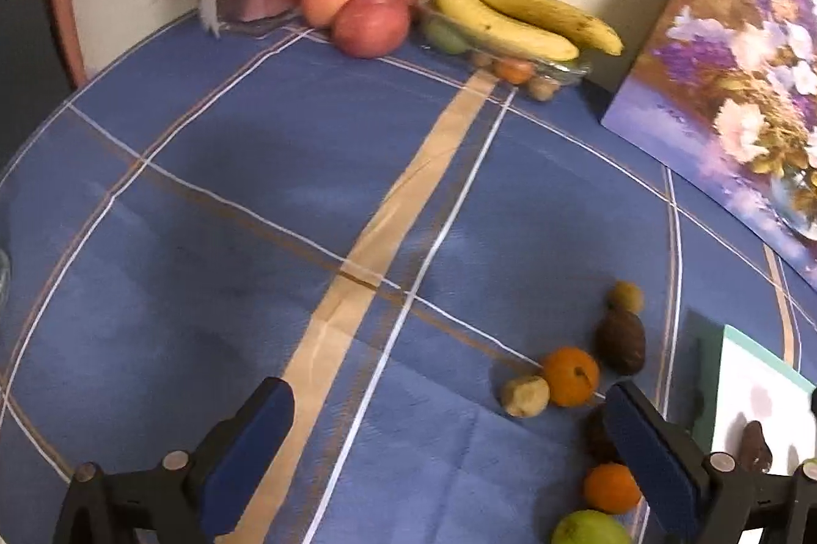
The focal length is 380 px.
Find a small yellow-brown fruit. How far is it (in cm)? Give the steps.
Position in the image: (523, 395)
Edges: (500, 396), (549, 396)
Span in the image = 549 - 500 = 49 px
Actual span ≈ 2.6 cm
Distance from the camera = focal length × actual span / span in the image = 380 × 2.6 / 49 = 20.2 cm
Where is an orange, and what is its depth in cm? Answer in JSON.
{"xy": [611, 489], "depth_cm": 16.4}
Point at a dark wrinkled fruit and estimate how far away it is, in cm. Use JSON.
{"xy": [621, 340], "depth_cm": 21.5}
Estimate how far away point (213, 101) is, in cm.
25.4
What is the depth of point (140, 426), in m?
0.14
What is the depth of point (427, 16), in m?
0.31
